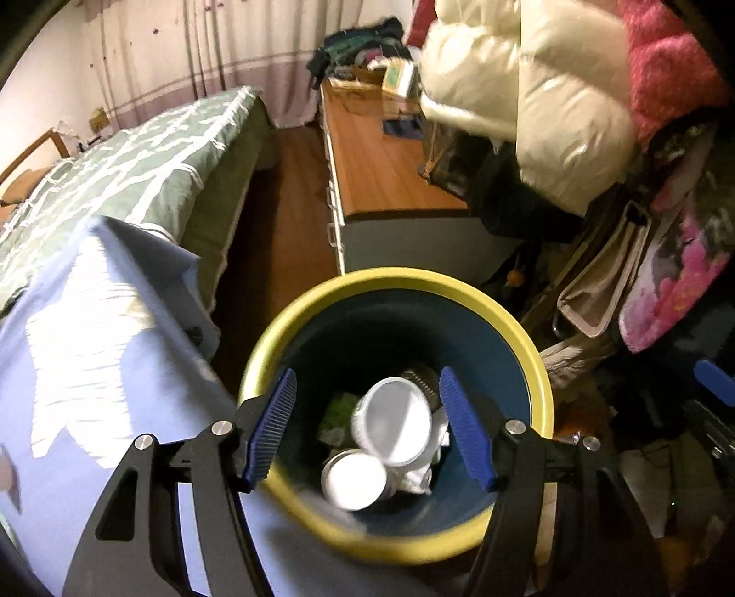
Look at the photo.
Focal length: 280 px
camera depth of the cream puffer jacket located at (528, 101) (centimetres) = 16.9
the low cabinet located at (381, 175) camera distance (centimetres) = 60.0
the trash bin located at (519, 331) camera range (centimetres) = 21.7
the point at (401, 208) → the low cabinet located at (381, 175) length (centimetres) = 13.9
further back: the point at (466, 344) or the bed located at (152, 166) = bed located at (152, 166)
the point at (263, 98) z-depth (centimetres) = 198.3
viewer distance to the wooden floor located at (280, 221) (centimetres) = 147.1
